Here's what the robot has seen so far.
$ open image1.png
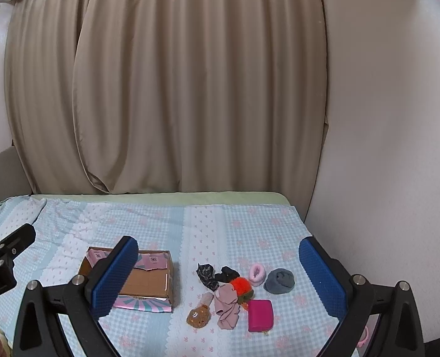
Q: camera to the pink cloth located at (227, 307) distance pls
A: Approximately 42.3 cm.
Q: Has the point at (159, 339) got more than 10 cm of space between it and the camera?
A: yep
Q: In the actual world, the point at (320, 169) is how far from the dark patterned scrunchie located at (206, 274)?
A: About 69.6 cm apart.
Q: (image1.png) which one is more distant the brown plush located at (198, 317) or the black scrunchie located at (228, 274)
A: I think the black scrunchie.
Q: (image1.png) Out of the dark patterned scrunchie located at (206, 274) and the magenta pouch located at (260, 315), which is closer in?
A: The magenta pouch is the nearer one.
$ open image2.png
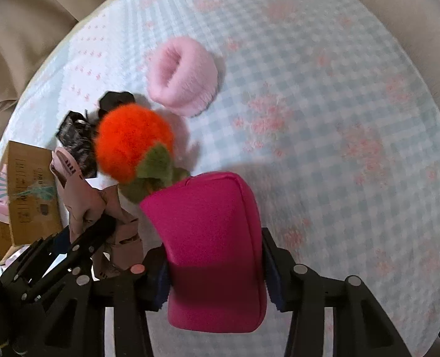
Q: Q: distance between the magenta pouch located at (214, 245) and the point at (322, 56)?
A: It's about 20.6 cm.
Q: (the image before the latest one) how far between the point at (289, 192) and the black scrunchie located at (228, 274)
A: I get 59.3 cm.
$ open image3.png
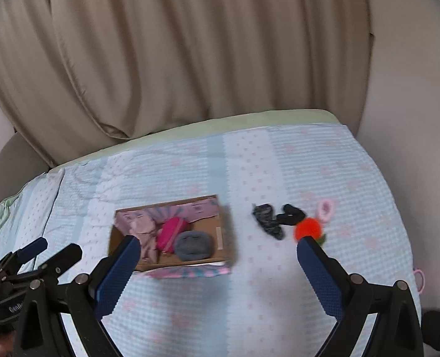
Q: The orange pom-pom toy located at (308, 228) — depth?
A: 37.4 cm.
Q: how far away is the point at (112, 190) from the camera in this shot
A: Close to 64.6 cm.
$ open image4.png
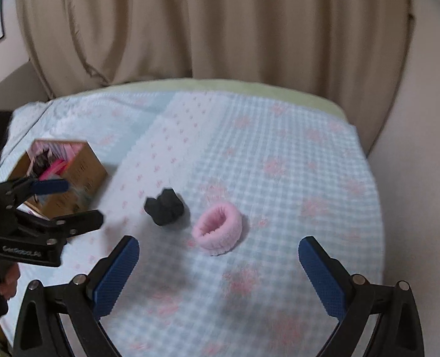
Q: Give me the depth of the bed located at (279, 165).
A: I'd estimate 32.2 cm.
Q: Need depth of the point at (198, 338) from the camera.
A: Roughly 16.4 cm.
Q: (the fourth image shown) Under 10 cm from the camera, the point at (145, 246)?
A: nope
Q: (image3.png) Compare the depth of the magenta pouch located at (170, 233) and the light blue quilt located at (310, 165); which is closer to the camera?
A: The magenta pouch is closest.
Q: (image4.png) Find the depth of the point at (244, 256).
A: Looks like 22.9 cm.
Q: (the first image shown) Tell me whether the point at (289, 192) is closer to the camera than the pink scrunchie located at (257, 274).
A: nope
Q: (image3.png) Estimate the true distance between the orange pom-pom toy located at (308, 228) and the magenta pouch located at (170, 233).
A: Around 32.6 cm.
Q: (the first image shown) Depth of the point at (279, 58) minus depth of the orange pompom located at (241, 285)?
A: Roughly 24.5 cm.
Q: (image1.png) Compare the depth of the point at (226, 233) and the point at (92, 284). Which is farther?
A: It's the point at (226, 233).
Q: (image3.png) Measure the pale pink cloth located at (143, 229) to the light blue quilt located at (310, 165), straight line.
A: Straight line: 51.3 cm.
